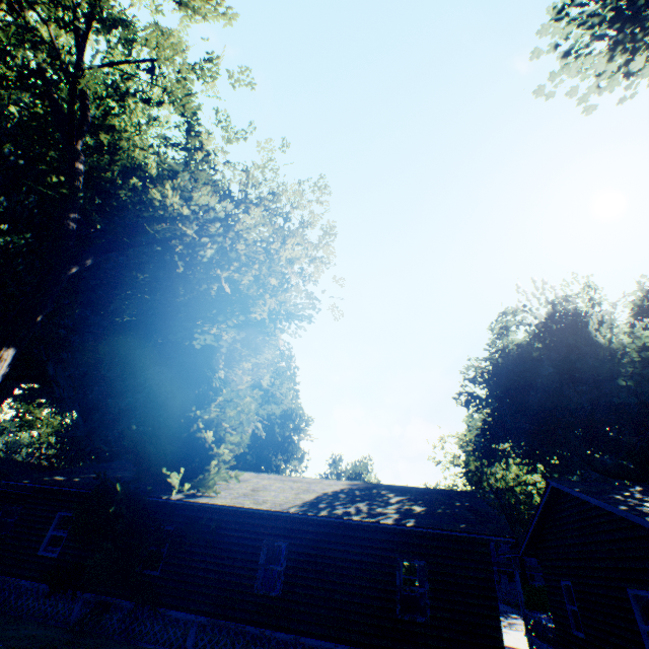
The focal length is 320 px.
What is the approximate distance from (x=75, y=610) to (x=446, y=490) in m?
16.4

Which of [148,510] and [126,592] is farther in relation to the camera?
[148,510]

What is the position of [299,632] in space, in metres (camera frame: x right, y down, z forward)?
(-0.82, 10.20, 10.75)

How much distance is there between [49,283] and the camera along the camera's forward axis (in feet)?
28.3

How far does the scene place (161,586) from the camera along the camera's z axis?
12.3 m

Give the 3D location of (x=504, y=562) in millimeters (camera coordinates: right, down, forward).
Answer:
(31288, 41335, 56406)

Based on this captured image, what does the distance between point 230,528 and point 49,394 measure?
1043 centimetres

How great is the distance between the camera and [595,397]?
20.9 m

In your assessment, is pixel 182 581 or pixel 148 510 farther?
pixel 148 510

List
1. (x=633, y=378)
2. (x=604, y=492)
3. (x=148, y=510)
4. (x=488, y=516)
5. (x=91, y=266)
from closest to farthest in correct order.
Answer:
(x=604, y=492)
(x=488, y=516)
(x=148, y=510)
(x=91, y=266)
(x=633, y=378)

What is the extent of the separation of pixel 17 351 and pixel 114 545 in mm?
9418

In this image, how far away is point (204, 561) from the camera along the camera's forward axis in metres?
12.5

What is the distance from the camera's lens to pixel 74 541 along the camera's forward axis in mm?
13852

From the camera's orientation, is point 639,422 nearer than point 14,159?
No

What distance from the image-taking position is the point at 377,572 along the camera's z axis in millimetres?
11242

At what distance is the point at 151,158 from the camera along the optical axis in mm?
15289

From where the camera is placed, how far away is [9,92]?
39.4 feet

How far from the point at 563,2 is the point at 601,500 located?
57.3ft

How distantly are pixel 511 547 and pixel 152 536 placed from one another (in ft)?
221

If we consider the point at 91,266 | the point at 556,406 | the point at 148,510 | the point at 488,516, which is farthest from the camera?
the point at 556,406

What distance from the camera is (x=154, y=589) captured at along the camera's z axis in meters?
12.3

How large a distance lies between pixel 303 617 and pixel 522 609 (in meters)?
14.6

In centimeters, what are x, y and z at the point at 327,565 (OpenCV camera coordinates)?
(9, 865, 1165)
